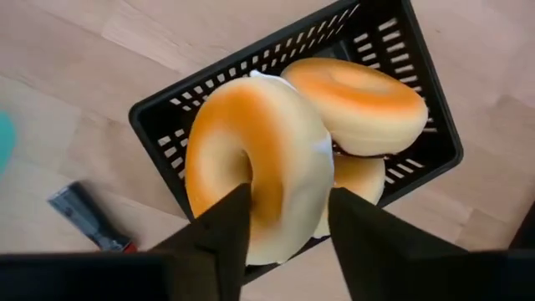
Q: Would a person carrying the glazed bagel near <261, 137> over to the black basket near <363, 32> have to move it toward the right or the left side of the photo?
A: right
Q: If the gripper picked up the black basket near <363, 32>, would it bring it closer to the camera or farther from the camera to place it at the glazed bagel near <261, 137>?
A: closer
Q: what vertical direction in the picture gets the gripper closer to the glazed bagel near <261, 137>, down or up?
A: up
